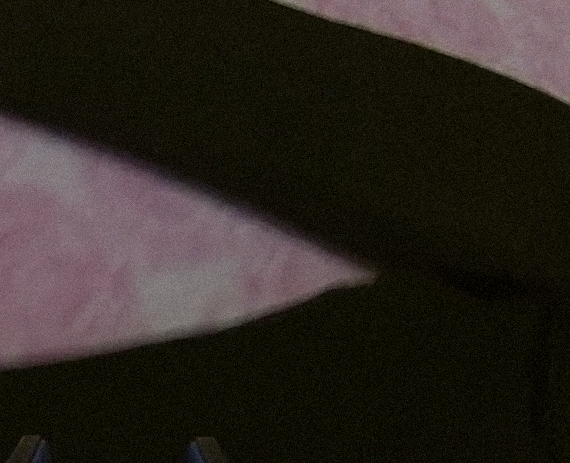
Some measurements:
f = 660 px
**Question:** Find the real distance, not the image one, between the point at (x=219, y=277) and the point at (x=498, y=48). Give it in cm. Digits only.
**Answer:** 42.0

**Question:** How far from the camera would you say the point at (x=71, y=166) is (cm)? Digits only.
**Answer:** 39.9

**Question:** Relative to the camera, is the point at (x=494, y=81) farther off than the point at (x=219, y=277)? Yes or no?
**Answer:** Yes.

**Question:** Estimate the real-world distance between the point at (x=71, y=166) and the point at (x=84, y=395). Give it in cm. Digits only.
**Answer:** 15.1

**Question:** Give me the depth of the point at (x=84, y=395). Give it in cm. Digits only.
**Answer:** 32.6

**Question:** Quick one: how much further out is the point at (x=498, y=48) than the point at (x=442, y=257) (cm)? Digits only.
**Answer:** 18.9

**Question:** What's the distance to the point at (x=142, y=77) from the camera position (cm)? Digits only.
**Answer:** 44.8

